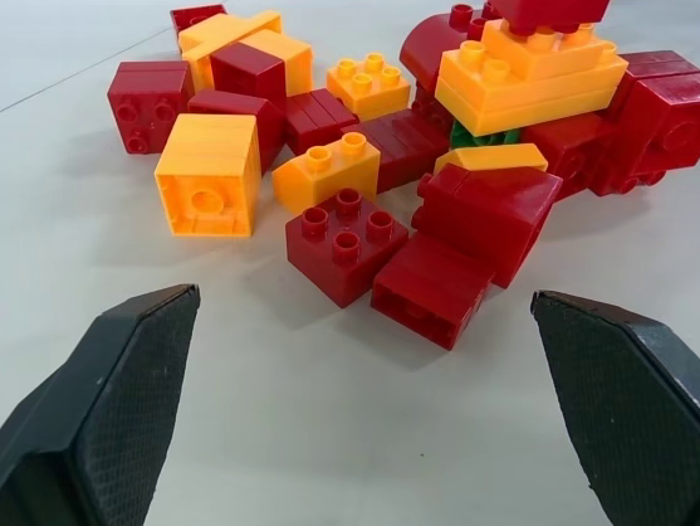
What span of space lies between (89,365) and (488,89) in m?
0.149

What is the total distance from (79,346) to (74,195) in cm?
16.3

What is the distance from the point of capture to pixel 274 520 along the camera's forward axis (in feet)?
0.404

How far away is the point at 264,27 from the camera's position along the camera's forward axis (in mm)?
247

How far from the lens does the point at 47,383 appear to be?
0.063 metres

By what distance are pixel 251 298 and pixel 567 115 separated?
0.133 m

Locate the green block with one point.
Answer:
(471, 136)

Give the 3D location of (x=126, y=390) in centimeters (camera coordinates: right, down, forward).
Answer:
(-3.0, 1.7, 6.5)

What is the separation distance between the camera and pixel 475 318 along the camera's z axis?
16.5cm

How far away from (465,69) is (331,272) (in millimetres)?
87

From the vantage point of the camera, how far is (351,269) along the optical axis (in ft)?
0.521

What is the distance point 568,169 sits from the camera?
0.192m

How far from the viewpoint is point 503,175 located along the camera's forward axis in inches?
6.51

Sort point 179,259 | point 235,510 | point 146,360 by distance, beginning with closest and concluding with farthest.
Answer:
1. point 146,360
2. point 235,510
3. point 179,259

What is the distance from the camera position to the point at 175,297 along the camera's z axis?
0.086m

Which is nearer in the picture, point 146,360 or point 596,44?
point 146,360

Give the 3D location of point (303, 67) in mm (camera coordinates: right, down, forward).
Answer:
(-22, -92, 233)

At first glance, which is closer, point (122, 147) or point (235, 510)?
point (235, 510)
